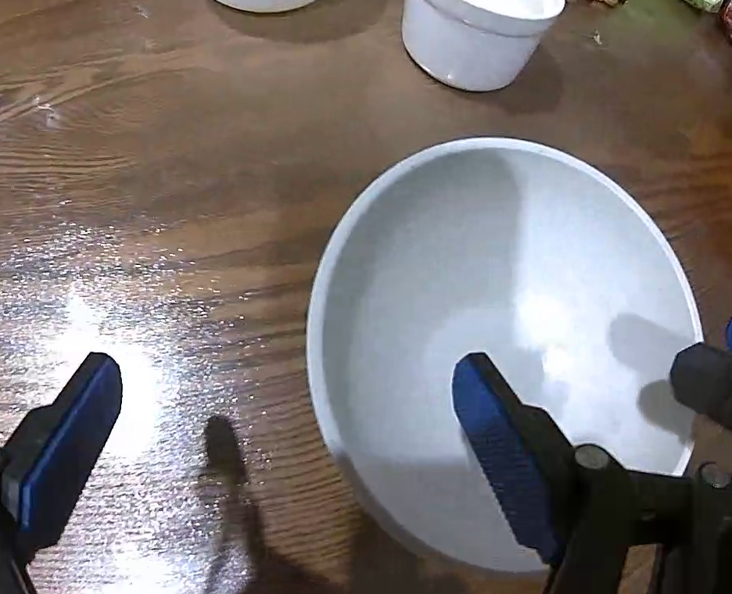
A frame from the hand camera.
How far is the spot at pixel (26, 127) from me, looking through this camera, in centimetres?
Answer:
18.9 cm
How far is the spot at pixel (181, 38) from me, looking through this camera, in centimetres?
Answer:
22.4 cm
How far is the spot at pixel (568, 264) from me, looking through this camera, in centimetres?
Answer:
18.2 cm
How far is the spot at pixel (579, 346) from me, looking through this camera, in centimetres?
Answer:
18.4 cm
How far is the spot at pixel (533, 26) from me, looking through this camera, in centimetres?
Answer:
19.1 cm
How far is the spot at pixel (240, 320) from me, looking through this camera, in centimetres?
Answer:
17.9 cm
